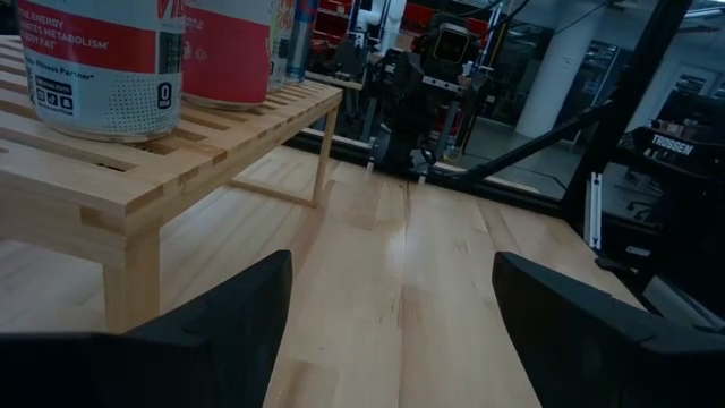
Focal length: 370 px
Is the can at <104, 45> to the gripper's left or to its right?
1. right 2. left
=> 2.
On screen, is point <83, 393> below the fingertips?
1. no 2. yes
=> 2.
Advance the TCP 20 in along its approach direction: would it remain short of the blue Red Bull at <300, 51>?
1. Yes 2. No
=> 2.
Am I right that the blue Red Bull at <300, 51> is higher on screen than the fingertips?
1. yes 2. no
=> 1.
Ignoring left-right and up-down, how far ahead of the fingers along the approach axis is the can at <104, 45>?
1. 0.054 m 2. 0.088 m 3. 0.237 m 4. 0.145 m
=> 1.
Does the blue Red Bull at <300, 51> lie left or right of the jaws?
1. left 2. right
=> 1.
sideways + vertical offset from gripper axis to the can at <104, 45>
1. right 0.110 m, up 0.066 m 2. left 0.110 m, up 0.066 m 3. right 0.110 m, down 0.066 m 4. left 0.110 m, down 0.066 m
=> 2.
